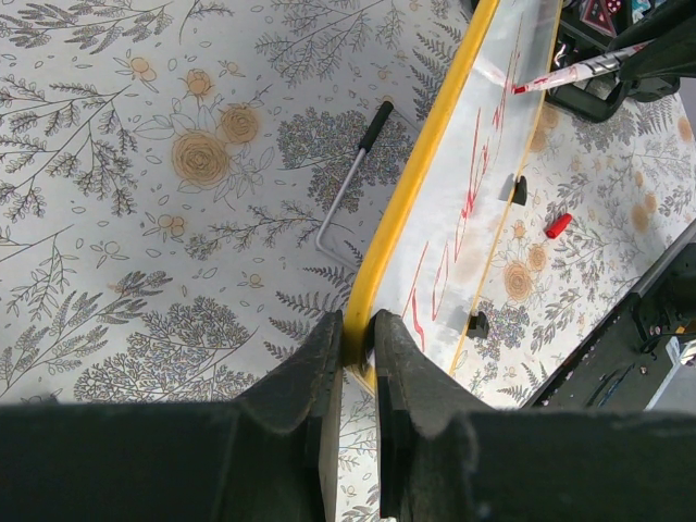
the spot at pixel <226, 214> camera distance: 13 in.
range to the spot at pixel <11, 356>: 11 in.
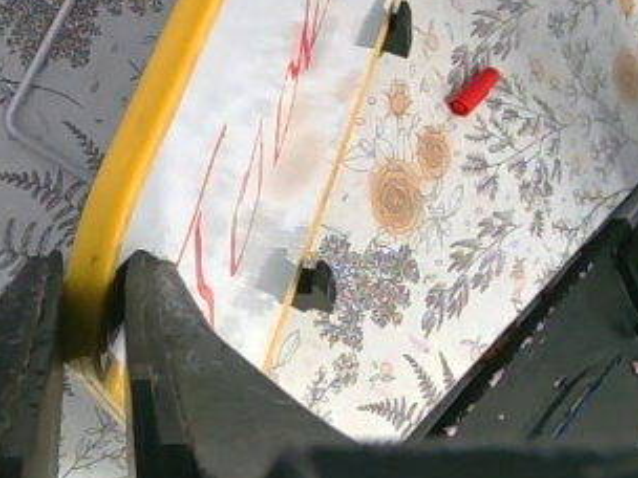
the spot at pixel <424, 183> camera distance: 21 in.
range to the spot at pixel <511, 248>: 23 in.
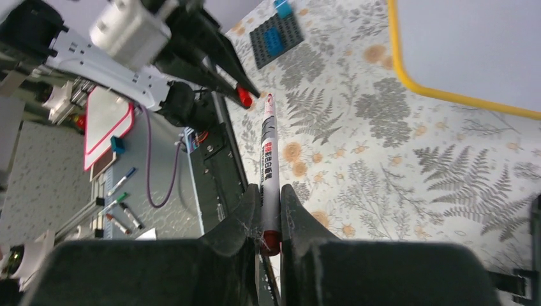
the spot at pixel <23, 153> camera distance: 81 in.
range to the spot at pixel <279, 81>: 24 in.
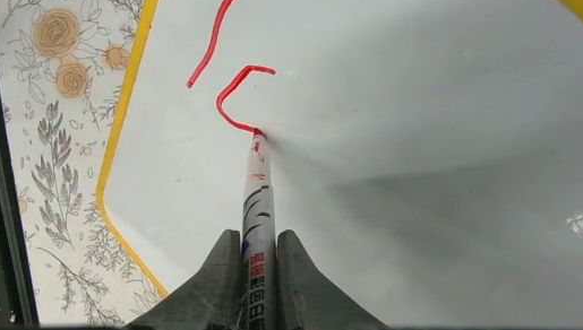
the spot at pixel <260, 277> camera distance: 5 in.
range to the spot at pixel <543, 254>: 6 in.
